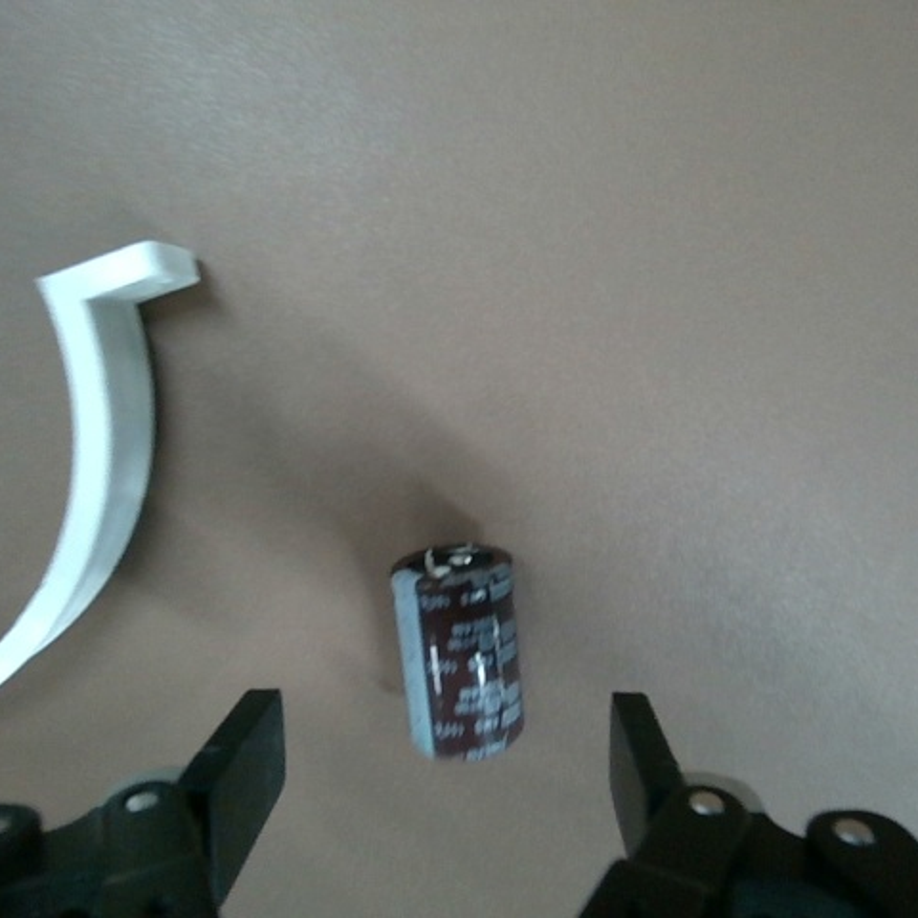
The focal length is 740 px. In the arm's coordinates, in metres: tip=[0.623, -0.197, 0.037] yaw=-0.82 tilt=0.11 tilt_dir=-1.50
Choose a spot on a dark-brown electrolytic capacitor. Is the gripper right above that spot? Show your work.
Dark-brown electrolytic capacitor: at (463, 653)
Where the gripper would land: (443, 715)
Offset right in the picture ≈ 0.005 m
Offset up in the picture ≈ 0.016 m
Picture right, in the arm's axes = (cos(yaw), sin(yaw)) = (cos(-0.82), sin(-0.82)) = (0.682, -0.731)
Picture up, in the arm's axes = (-sin(yaw), cos(yaw)) = (0.731, 0.682)
Move = offset right × picture right + offset up × picture up = 0.005 × (0.682, -0.731) + 0.016 × (0.731, 0.682) = (0.015, 0.007) m
Target = tip + move = (0.623, -0.197) + (0.015, 0.007) = (0.638, -0.190) m
Length of the move = √(0.015² + 0.007²) = 0.017 m
Lined up (within 0.02 m)? 0.017 < 0.02, so yes
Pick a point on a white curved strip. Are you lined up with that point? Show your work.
White curved strip: at (85, 498)
Where the gripper would land: (443, 715)
Offset right in the picture ≈ -0.078 m
Offset up in the picture ≈ 0.056 m
Picture right, in the arm's axes = (cos(yaw), sin(yaw)) = (cos(-0.82), sin(-0.82)) = (0.682, -0.731)
Picture up, in the arm's axes = (-sin(yaw), cos(yaw)) = (0.731, 0.682)
Move = offset right × picture right + offset up × picture up = -0.078 × (0.682, -0.731) + 0.056 × (0.731, 0.682) = (-0.012, 0.095) m
Target = tip + move = (0.623, -0.197) + (-0.012, 0.095) = (0.611, -0.102) m
Length of the move = √((-0.012)² + 0.095²) = 0.096 m
Lined up (within 0.02 m)? 0.096 ≥ 0.02, so no
